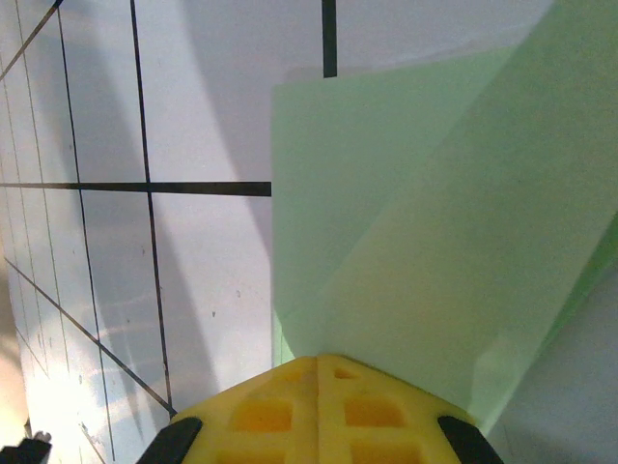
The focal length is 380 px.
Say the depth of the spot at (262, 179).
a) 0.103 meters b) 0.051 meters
a) 0.103 meters
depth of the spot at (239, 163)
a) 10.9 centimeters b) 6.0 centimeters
a) 10.9 centimeters
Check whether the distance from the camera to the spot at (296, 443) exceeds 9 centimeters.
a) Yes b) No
b) No
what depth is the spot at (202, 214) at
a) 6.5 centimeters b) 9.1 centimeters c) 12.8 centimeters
c) 12.8 centimeters
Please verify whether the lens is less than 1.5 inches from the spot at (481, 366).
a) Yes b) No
b) No
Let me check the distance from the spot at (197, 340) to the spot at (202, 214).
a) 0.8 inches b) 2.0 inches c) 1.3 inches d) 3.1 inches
b) 2.0 inches
